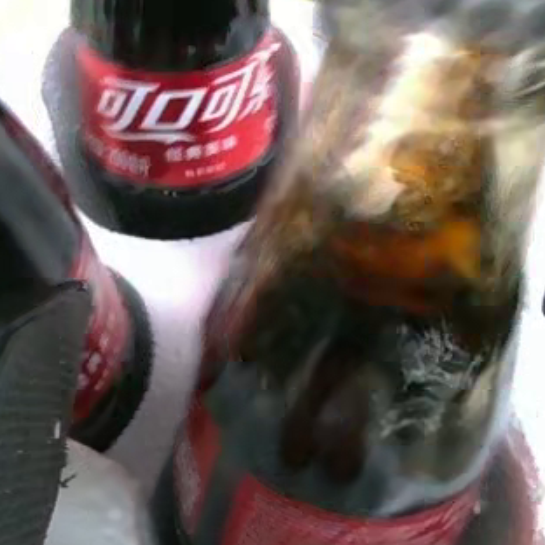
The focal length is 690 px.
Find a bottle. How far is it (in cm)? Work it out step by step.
Pixel: (177, 75)
Endpoints: (70, 34), (282, 34)
Size in pixels = 282 - 70 = 212 px
True size ≈ 5.3 cm
Distance = focal length * true size / size in pixels = 690 * 5.3 / 212 = 17.2 cm
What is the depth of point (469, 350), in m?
0.087
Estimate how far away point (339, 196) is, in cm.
8.2
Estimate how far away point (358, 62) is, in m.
0.074
